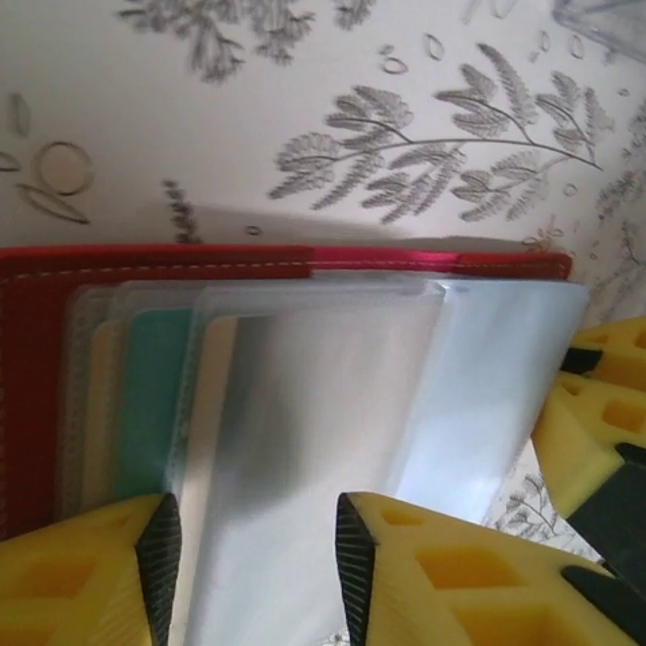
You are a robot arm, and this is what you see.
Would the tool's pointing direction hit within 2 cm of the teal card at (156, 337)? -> no
